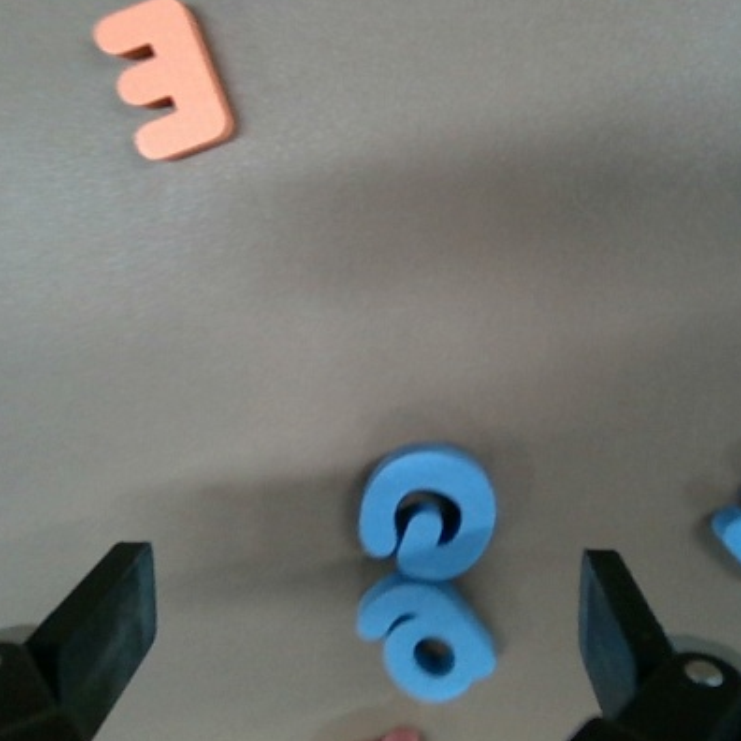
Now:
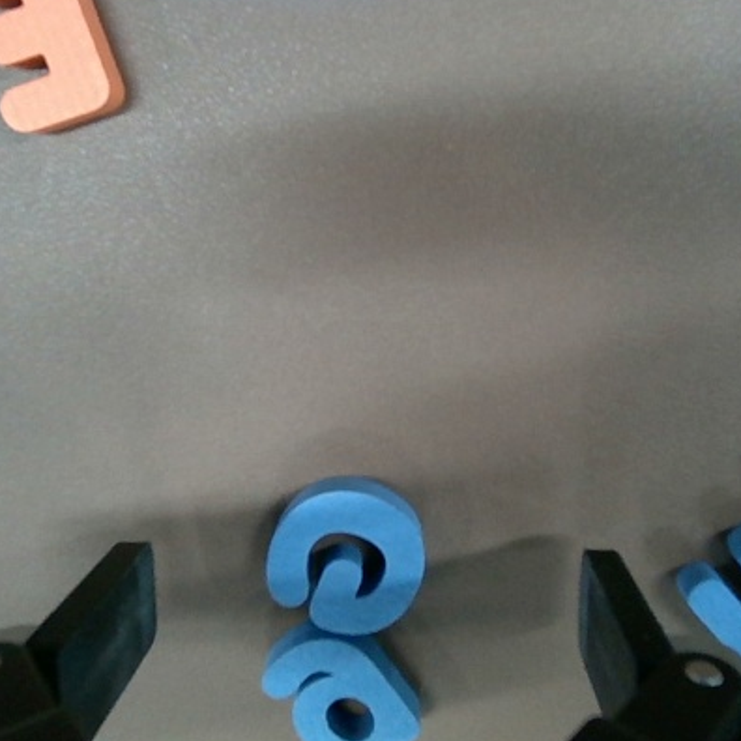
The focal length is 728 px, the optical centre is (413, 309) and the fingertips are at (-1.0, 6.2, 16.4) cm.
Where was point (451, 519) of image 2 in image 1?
[516, 475]
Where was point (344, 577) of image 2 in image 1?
[426, 529]
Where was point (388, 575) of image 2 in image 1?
[464, 525]
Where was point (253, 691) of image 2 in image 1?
[349, 635]
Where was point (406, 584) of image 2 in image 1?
[481, 533]
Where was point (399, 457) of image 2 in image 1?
[468, 423]
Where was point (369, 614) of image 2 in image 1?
[449, 560]
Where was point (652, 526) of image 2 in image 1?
[688, 476]
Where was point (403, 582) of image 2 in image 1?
[477, 531]
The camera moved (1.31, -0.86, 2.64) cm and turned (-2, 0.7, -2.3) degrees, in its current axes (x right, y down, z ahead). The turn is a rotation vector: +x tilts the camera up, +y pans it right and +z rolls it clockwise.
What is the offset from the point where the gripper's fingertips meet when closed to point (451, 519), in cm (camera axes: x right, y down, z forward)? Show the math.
Match in image 1: (516, 475)
Lens distortion: small
Corrected for the turn = (516, 475) rotated by (2, -0.7, 2.3) degrees = (500, 452)
Shift in y = 452 - 519 = -67 px
Pixels from centre = 452 - 309 = 143 px
Depth = (focal length × move down - pixels from centre × move ahead) / shift = (728 × (-0.86) - 143 × 2.64) / (-67) = (-626.08 - 377.52) / (-67) = -1003.6 / (-67) = 15.0 cm
Right of the camera = (x - centre x) × depth / focal length = (451 - 413) × 15.0 / 728 = 0.8 cm
Down from the camera = (y - centre y) × depth / focal length = (519 - 309) × 15.0 / 728 = 4.3 cm
From the fingertips = (right, down, depth) - fingertips = (0.8, 4.3, 15.0) - (-1.0, 6.2, 16.4) = (1.8, -1.9, -1.4) cm
Between the fingers? no
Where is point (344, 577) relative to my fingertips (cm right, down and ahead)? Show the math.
Match in image 1: (426, 529)
Lens distortion: small
Corrected for the turn = (426, 529) rotated by (2, -0.7, 2.3) degrees = (409, 502)
Shift in y = 502 - 577 = -75 px
Pixels from centre = 502 - 309 = 193 px
Depth = (focal length × move down - pixels from centre × move ahead) / shift = (728 × (-0.86) - 193 × 2.64) / (-75) = (-626.08 - 509.52) / (-75) = -1135.6 / (-75) = 15.1 cm
Right of the camera = (x - centre x) × depth / focal length = (344 - 413) × 15.1 / 728 = -1.4 cm
Down from the camera = (y - centre y) × depth / focal length = (577 - 309) × 15.1 / 728 = 5.6 cm
From the fingertips = (right, down, depth) - fingertips = (-1.4, 5.6, 15.1) - (-1.0, 6.2, 16.4) = (-0.4, -0.6, -1.3) cm
Between the fingers? yes
